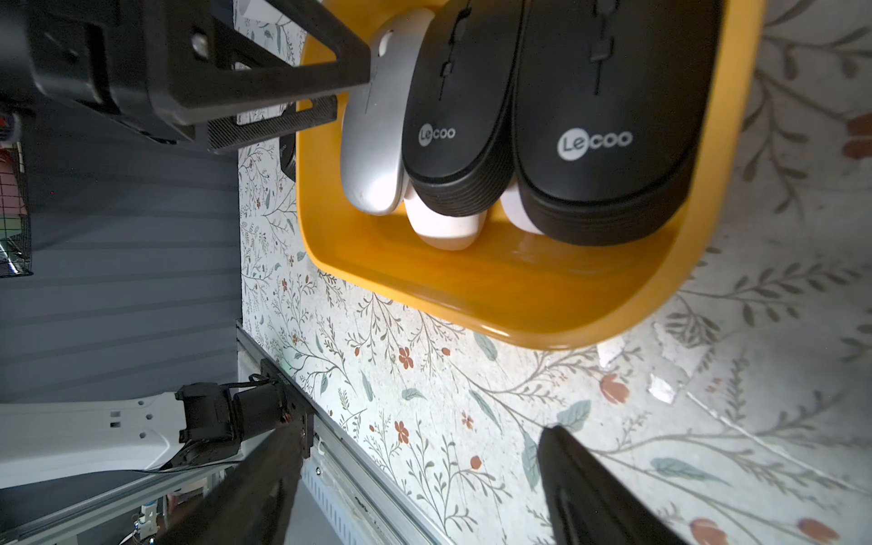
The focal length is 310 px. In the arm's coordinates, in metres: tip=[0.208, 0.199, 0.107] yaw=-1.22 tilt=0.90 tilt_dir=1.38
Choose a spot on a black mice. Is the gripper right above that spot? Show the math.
Black mice: pixel (600, 93)
Where the gripper would land: (562, 362)
Gap right in the image ≈ 0.032 m
Gap up in the image ≈ 0.103 m
Image right, in the arm's axes = (cos(yaw), sin(yaw)) = (cos(-1.22), sin(-1.22)) = (0.344, -0.939)
Image up, in the arm's axes = (-sin(yaw), cos(yaw)) = (0.939, 0.344)
Move = gap right · image right + gap up · image up = 0.032 · (0.344, -0.939) + 0.103 · (0.939, 0.344) = (0.108, 0.005) m
Goal = tip + move = (0.208, 0.199) + (0.108, 0.005) = (0.316, 0.204) m
Distance to move = √(0.108² + 0.005²) = 0.108 m
Lined up (within 0.02 m)? 0.108 ≥ 0.02, so no
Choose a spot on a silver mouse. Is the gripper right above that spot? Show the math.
Silver mouse: pixel (372, 141)
Where the gripper would land: (562, 362)
Gap right in the image ≈ -0.082 m
Gap up in the image ≈ 0.113 m
Image right, in the arm's axes = (cos(yaw), sin(yaw)) = (cos(-1.22), sin(-1.22)) = (0.344, -0.939)
Image up, in the arm's axes = (-sin(yaw), cos(yaw)) = (0.939, 0.344)
Move = gap right · image right + gap up · image up = -0.082 · (0.344, -0.939) + 0.113 · (0.939, 0.344) = (0.078, 0.116) m
Goal = tip + move = (0.208, 0.199) + (0.078, 0.116) = (0.286, 0.315) m
Distance to move = √(0.078² + 0.116²) = 0.140 m
Lined up (within 0.02 m)? 0.140 ≥ 0.02, so no
